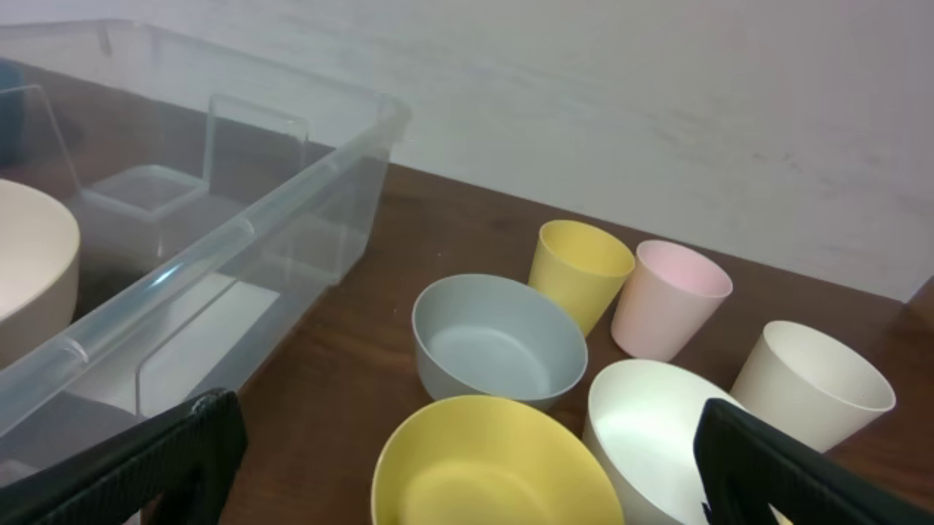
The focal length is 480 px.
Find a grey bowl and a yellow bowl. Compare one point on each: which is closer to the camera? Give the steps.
Grey bowl: pixel (501, 344), depth ~ 36.6 cm
Yellow bowl: pixel (482, 465), depth ~ 27.0 cm
Compare the depths: 27.0 < 36.6
Answer: yellow bowl
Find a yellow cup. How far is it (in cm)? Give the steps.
Pixel: (562, 282)
Edges: (539, 242), (614, 296)
Span in pixels = sqrt((614 - 539)**2 + (296 - 242)**2) = 92 px
Physical span ~ 6.8 cm
Distance from the camera = focal length * physical span / span in pixels = 480 * 6.8 / 92 = 35.5 cm
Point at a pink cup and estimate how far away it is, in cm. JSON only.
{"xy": [676, 290], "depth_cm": 34.2}
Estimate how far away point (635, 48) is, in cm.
51.2
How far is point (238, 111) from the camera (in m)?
0.405
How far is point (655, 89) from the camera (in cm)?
53.0
